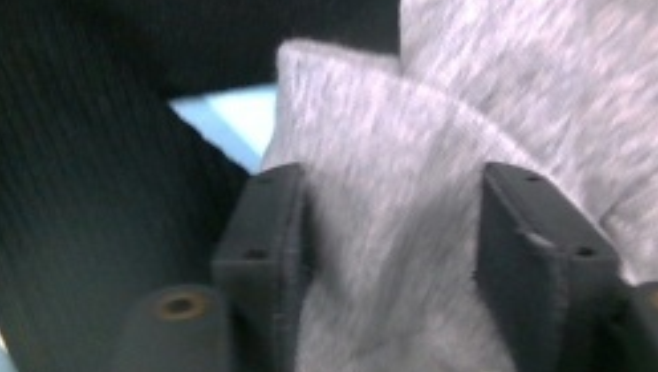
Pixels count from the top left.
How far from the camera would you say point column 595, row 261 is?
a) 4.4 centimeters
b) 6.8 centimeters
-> b
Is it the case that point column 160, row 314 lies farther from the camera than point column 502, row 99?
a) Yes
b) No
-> b
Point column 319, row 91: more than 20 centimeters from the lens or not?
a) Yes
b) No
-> b
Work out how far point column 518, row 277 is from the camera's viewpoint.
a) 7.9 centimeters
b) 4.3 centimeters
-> a
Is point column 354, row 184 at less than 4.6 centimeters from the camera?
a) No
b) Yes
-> a
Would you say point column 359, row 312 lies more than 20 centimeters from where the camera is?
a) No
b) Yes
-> a
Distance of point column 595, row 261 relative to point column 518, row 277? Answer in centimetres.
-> 1.3 centimeters
